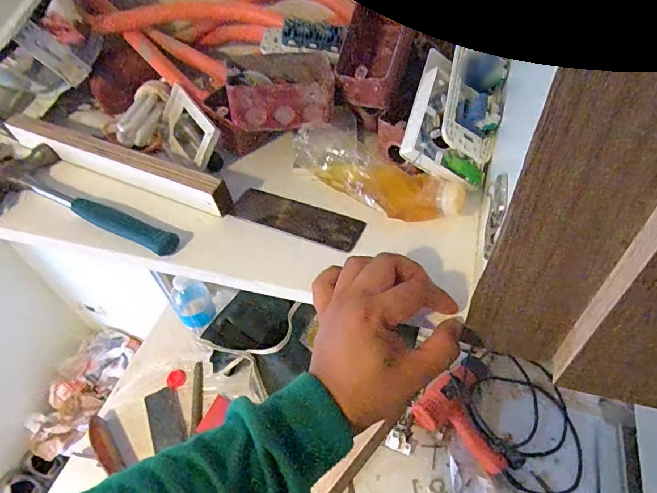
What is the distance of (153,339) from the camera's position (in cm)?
100.6

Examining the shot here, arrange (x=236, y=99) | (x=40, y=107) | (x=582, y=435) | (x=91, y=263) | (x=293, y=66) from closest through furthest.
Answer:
1. (x=236, y=99)
2. (x=293, y=66)
3. (x=40, y=107)
4. (x=582, y=435)
5. (x=91, y=263)

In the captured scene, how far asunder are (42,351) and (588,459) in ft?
5.60

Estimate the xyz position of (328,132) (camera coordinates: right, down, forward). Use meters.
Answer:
(0.000, -0.113, 0.426)

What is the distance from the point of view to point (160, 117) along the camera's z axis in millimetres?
512

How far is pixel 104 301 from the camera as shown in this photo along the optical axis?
5.390 ft

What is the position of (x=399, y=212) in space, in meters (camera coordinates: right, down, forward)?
(0.066, -0.032, 0.396)

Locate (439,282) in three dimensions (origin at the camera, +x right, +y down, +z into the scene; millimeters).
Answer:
(95, 31, 368)

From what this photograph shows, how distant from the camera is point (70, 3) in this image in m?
0.50

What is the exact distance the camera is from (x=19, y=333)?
1.41m

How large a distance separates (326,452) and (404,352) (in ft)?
0.28

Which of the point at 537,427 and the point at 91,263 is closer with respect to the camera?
the point at 537,427

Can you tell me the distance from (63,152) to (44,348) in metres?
1.37

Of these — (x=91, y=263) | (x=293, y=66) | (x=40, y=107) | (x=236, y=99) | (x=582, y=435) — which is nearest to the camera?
(x=236, y=99)

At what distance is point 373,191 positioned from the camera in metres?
0.41

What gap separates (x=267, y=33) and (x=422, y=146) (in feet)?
0.77

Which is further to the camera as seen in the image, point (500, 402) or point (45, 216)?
point (500, 402)

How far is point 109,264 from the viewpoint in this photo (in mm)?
1586

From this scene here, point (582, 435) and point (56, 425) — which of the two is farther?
point (56, 425)

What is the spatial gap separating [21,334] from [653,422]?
173.2 cm

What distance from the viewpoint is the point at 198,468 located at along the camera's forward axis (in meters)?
0.25

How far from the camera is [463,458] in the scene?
0.82m

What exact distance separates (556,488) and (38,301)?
149.4 centimetres
